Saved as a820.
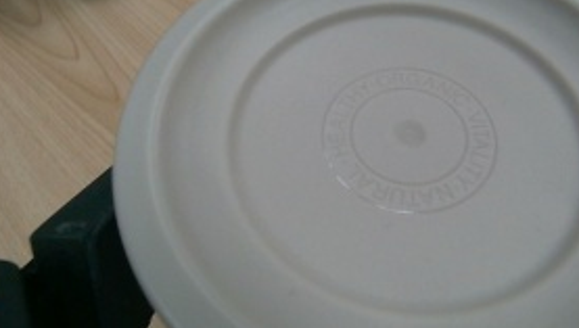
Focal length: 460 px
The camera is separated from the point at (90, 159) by 7.9 inches.
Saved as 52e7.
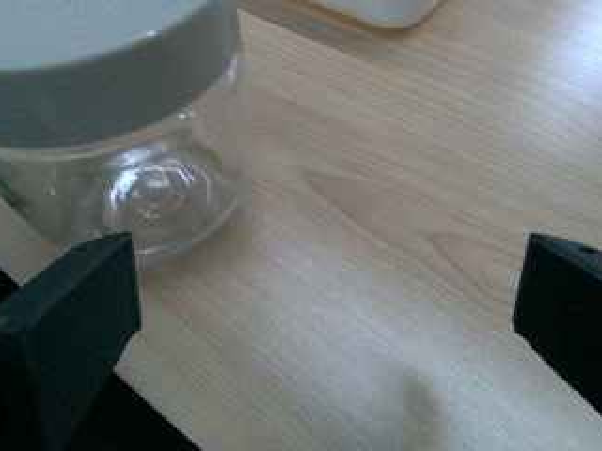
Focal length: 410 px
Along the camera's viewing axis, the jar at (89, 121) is 3.6 inches out.
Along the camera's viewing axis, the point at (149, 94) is 3.7 inches out.
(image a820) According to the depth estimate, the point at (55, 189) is 7.7 inches from the camera.
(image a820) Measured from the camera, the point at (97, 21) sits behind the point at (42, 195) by 2.2 inches.
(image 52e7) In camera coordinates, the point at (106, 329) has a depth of 3.0 inches.
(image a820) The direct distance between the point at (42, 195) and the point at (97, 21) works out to 4.1 inches.
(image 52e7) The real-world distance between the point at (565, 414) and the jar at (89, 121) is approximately 6.0 inches.
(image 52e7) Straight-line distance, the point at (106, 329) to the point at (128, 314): 0.3 inches.
